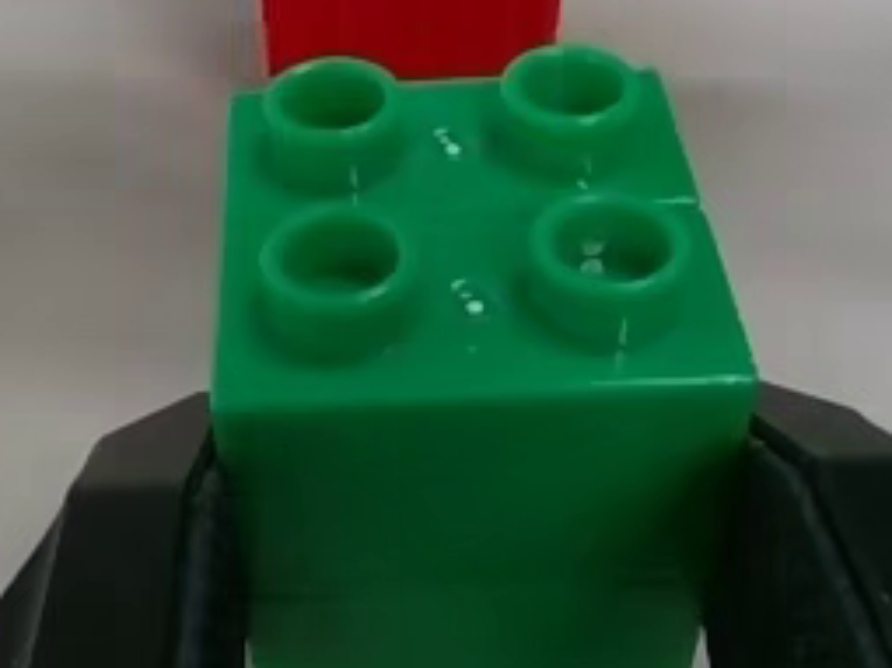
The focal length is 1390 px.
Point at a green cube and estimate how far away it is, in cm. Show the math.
Position in the image: (484, 358)
Endpoints: (213, 405), (755, 375)
Size in the image = √((755 − 213)² + (405 − 375)²) = 543 px
Actual size ≈ 3.1 cm
Distance = focal length × actual size / size in the image = 1390 × 3.1 / 543 = 7.9 cm
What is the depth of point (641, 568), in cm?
9.0
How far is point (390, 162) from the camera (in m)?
0.096
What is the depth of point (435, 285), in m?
0.087
